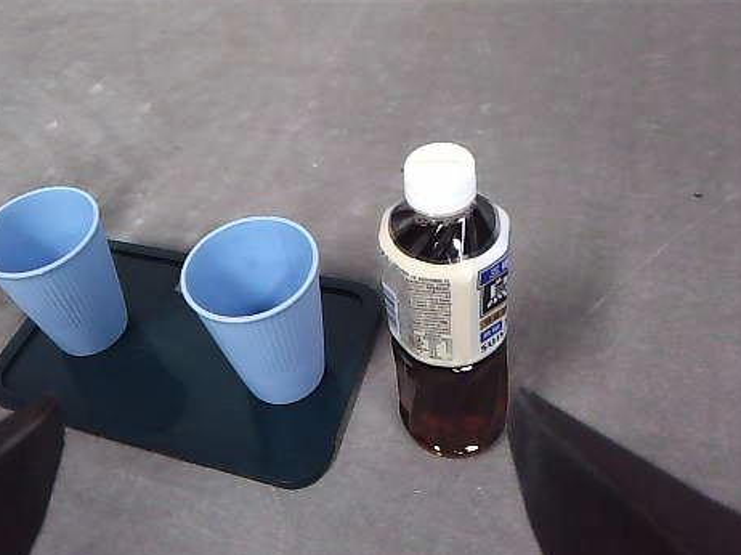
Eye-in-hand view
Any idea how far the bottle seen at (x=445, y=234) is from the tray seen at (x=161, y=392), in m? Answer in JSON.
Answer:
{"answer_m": 0.258}
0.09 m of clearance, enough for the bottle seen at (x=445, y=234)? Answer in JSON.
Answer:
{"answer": true}
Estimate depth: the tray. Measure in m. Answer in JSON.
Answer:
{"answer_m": 0.494}
